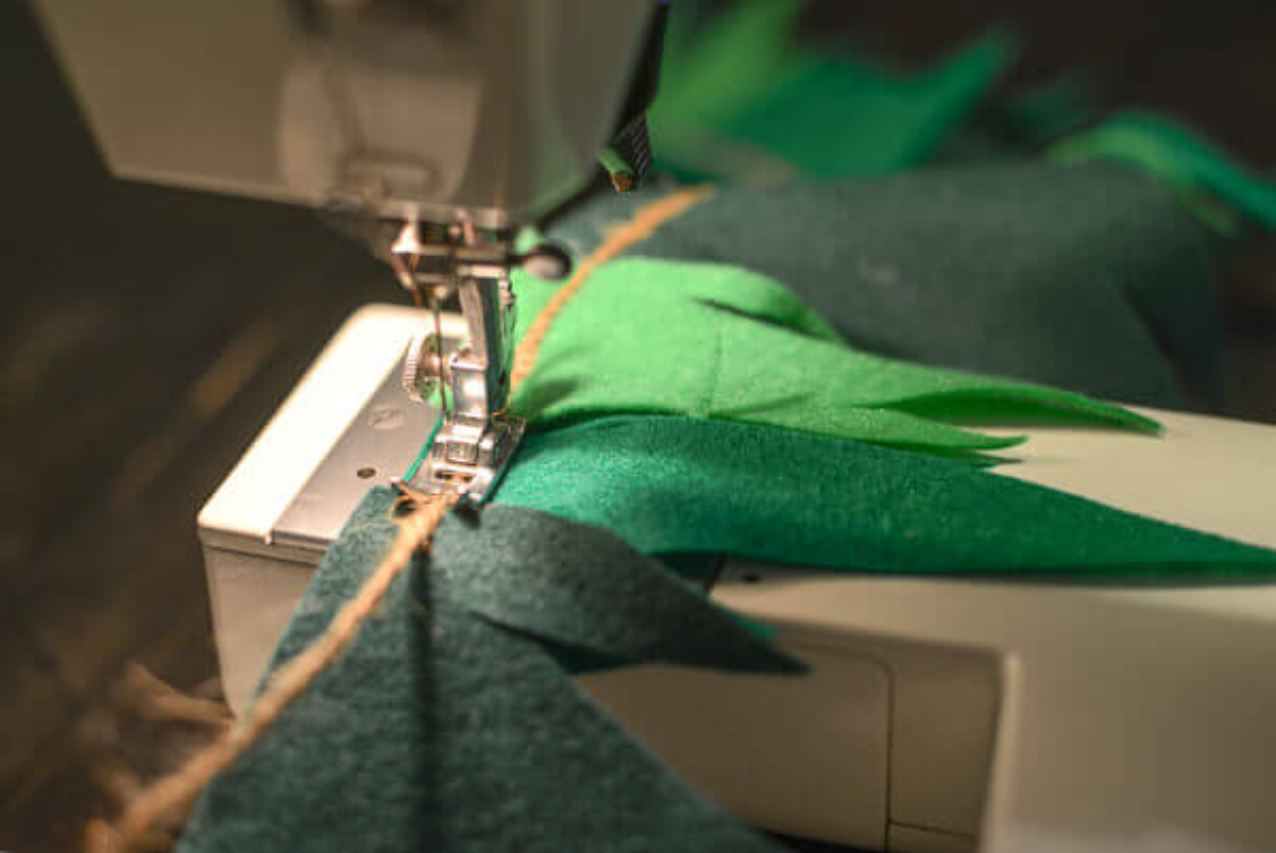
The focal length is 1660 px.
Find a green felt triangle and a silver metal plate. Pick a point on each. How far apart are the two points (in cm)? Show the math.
Green felt triangle: pixel (749, 360), depth ≈ 36.4 cm
Silver metal plate: pixel (358, 464), depth ≈ 34.8 cm
Offset across the image ≈ 8.6 cm
Depth offset = 36.4 − 34.8 = 1.6 cm
Distance = √(offset across the image² + depth offset²) = √(8.6² + 1.6²) = 8.7 cm
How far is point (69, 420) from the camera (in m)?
0.501
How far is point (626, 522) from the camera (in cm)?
31.4
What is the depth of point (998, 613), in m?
0.306
